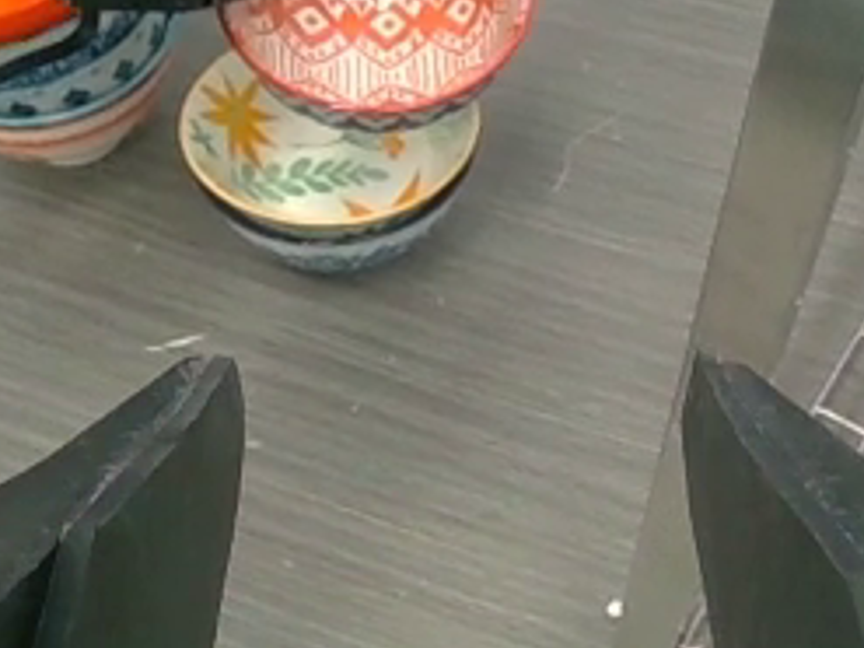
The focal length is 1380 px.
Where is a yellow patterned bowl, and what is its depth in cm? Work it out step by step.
Pixel: (369, 211)
Endpoints: (180, 142), (454, 202)
Span in the image = √((454 − 180)² + (202 − 142)²) = 280 px
True span ≈ 11.3 cm
Depth = focal length × true span ÷ span in the image = 1380 × 11.3 ÷ 280 = 55.7 cm
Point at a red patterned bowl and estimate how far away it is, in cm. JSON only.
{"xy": [400, 15], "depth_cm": 53.2}
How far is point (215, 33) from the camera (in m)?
0.695
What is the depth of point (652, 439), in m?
0.542
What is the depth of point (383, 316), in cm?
58.0
